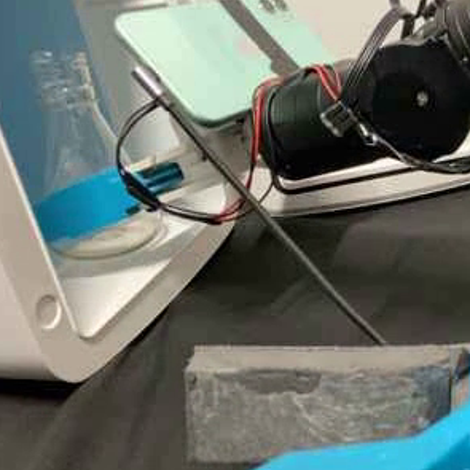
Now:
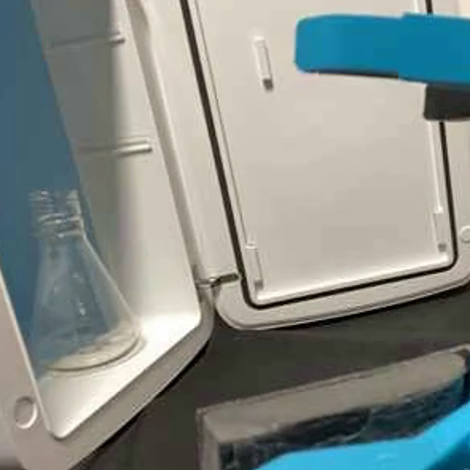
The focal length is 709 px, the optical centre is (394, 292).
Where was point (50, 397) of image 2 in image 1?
[73, 292]
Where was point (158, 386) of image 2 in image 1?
[184, 277]
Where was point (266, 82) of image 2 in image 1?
out of view
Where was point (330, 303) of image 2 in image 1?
[366, 189]
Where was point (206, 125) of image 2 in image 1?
out of view
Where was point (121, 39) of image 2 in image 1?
out of view
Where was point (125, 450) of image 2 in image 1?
[156, 349]
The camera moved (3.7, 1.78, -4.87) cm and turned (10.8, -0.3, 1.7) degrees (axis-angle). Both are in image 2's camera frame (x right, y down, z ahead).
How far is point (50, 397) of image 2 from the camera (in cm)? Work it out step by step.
Same point in image 1: (73, 292)
Lens distortion: too large to triangulate
Depth by eye: about 52.0 cm
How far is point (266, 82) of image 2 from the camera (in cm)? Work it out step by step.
Same point in image 1: out of view, so can't triangulate
Depth by eye: about 60.3 cm
